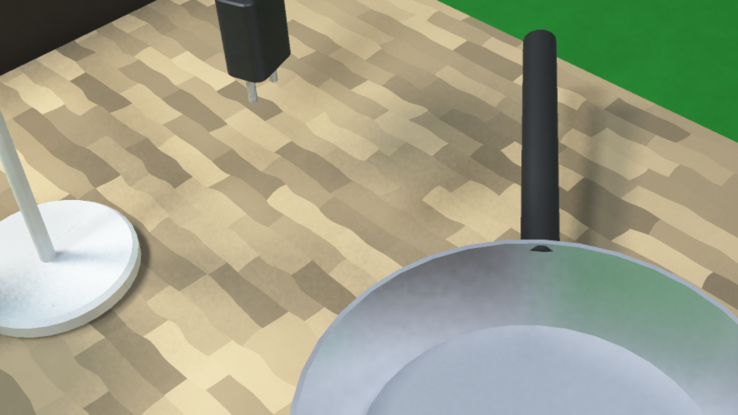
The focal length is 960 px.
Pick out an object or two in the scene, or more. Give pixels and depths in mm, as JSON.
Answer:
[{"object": "plug", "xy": [254, 39], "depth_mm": 443}]

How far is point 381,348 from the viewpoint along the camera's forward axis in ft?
1.689

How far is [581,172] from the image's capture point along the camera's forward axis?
0.639 metres

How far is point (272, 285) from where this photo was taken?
0.578 m

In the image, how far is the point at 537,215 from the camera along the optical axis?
543 mm

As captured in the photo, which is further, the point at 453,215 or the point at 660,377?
the point at 453,215

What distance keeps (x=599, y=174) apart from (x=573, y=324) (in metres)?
0.138

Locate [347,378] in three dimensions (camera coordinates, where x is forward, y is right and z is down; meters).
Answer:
(0.497, -0.011, 0.088)

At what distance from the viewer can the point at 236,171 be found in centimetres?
65.6

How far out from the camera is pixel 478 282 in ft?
1.753

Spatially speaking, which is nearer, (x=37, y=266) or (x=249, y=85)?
(x=249, y=85)

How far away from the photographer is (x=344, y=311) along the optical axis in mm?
501

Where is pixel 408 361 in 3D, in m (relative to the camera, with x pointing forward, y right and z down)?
(0.526, 0.022, 0.084)

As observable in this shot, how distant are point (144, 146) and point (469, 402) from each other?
0.310 meters

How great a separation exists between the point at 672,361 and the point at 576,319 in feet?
0.182

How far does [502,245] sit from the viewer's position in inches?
20.92

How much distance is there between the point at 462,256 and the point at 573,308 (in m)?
0.069

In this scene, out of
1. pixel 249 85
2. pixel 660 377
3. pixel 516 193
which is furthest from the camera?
pixel 516 193
